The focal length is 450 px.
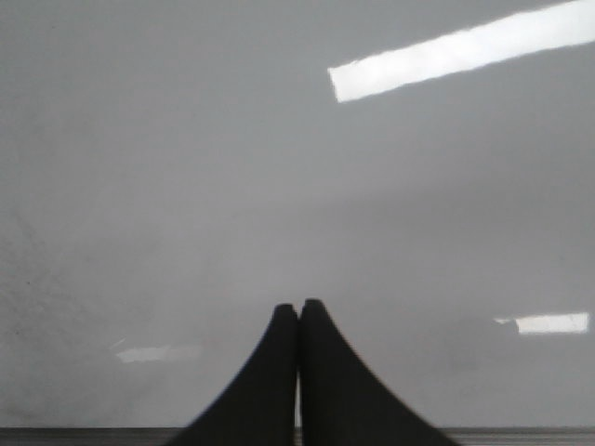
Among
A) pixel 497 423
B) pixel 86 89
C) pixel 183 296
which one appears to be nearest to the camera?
pixel 497 423

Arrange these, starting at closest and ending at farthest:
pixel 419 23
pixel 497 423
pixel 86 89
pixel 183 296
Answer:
pixel 497 423, pixel 419 23, pixel 183 296, pixel 86 89

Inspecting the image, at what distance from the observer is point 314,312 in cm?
10.6

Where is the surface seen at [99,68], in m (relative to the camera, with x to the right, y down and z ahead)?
(-0.156, -0.112, 0.353)

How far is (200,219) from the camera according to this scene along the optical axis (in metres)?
0.313

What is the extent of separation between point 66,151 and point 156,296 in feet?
0.450

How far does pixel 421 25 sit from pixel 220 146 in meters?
0.151

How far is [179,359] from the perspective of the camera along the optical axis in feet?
1.006

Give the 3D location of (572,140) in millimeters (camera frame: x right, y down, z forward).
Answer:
(151, -40, 256)

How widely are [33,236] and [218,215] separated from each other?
0.156 metres

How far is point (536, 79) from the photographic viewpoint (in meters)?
0.264

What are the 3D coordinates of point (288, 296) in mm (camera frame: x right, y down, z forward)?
(-8, 53, 291)

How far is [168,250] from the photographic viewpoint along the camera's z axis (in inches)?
12.52

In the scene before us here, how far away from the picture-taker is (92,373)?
32.3 cm

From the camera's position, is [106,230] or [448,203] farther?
[106,230]

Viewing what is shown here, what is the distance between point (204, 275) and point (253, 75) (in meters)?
0.140

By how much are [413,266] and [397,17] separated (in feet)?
0.513

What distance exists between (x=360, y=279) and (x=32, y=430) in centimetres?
26.2

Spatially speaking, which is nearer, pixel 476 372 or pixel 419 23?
pixel 476 372

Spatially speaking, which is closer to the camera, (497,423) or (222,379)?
(497,423)

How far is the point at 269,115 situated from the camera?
1.006 feet

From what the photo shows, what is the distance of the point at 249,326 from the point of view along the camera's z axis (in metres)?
0.296

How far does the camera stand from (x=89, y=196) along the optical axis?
1.122 feet
